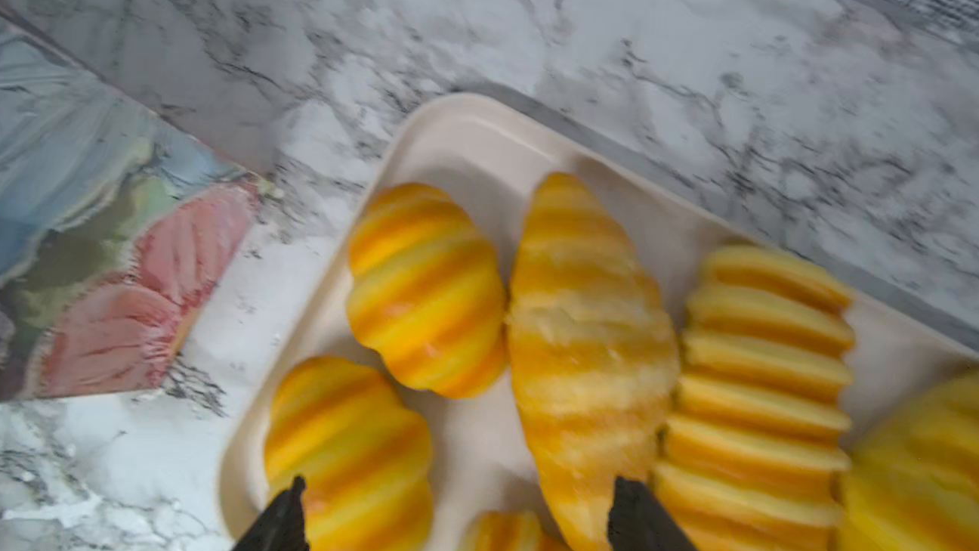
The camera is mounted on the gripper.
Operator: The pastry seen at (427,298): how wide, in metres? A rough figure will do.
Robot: 0.06 m
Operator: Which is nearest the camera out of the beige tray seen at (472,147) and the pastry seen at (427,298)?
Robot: the pastry
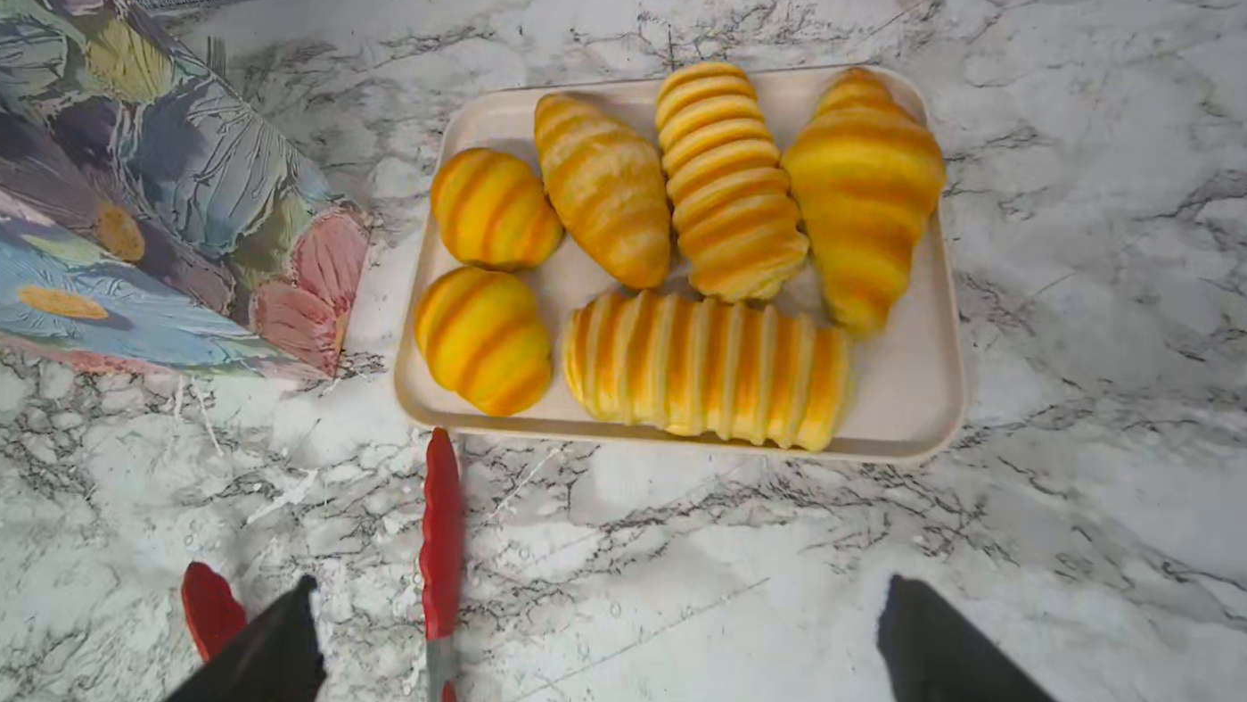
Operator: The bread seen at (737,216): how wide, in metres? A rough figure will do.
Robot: 0.06 m
